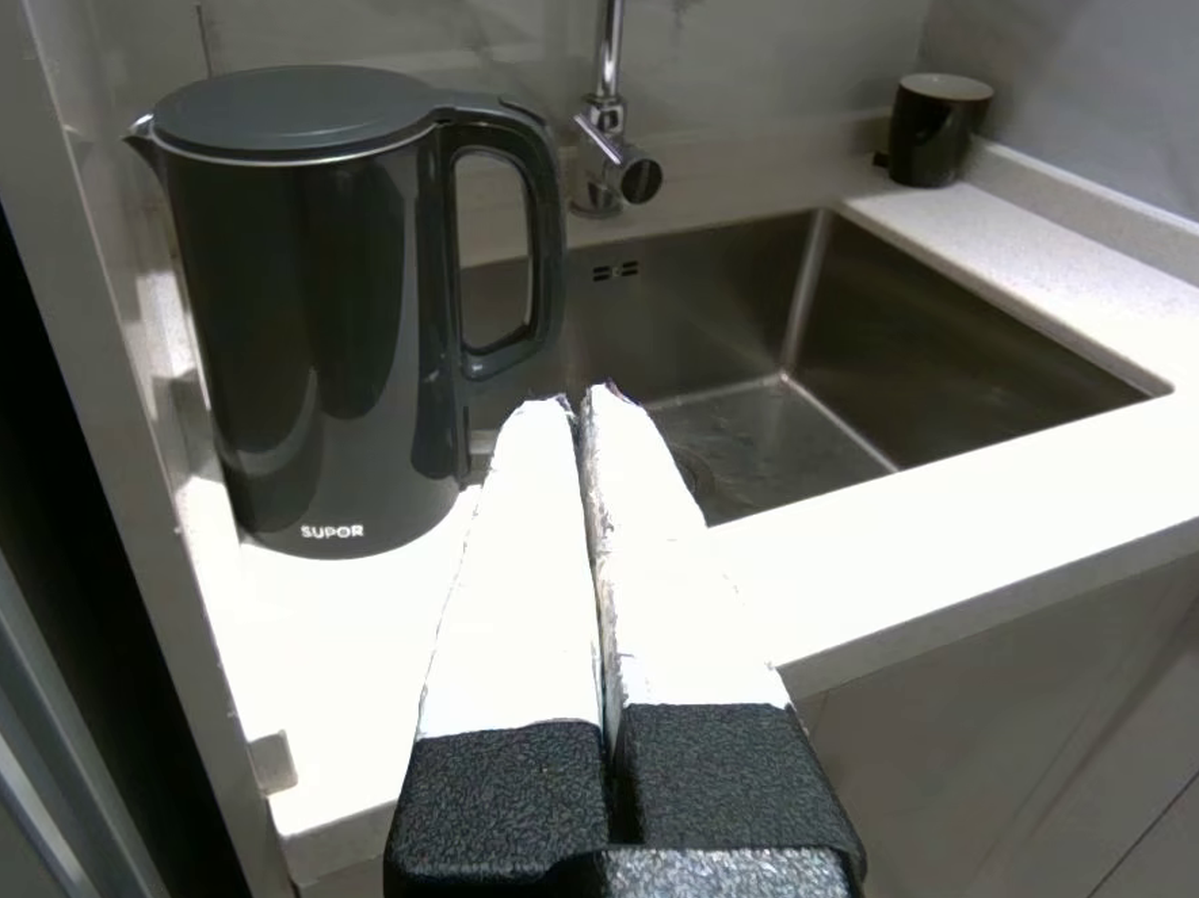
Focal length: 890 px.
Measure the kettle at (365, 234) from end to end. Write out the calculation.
Real size ~ 22.8 cm
Edges: (317, 66), (445, 511)
Size in pixels = sqrt((445 - 317)**2 + (511 - 66)**2) = 463 px
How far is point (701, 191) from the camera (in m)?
0.869
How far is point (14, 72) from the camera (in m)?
0.170
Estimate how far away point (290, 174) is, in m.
0.329
